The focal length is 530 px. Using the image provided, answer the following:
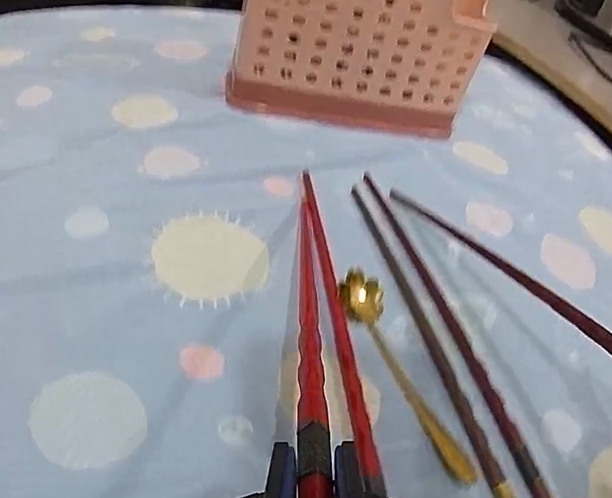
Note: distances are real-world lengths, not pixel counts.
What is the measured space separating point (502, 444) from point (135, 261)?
199 millimetres

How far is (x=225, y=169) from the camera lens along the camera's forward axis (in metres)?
0.325

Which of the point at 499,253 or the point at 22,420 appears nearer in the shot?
the point at 22,420

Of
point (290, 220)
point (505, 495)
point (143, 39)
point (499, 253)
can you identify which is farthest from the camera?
point (143, 39)

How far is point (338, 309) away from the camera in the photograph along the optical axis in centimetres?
25.9

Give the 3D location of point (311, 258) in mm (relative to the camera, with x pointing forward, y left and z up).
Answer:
(280, -3, -5)

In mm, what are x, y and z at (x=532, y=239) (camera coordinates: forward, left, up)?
(349, -157, 9)

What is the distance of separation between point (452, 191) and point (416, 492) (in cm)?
22.4

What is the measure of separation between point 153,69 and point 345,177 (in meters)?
0.187

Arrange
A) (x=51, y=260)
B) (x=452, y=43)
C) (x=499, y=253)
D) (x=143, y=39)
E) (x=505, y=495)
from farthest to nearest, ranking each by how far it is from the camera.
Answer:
(x=143, y=39)
(x=452, y=43)
(x=499, y=253)
(x=51, y=260)
(x=505, y=495)

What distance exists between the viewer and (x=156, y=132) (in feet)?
1.110

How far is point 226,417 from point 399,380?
0.274 feet

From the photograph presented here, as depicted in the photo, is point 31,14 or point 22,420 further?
point 31,14

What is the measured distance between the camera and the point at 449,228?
33.2 centimetres

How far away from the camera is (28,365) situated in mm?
202

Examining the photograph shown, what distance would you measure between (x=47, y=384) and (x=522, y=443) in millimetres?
217

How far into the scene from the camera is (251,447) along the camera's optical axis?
201 mm

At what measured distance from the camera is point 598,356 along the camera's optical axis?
0.283 meters

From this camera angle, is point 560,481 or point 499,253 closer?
point 560,481

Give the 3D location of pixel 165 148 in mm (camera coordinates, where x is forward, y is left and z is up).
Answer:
(328, 89, 65)

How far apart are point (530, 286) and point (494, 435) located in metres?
0.113

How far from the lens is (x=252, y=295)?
25.8 cm

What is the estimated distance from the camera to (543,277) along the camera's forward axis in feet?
1.056
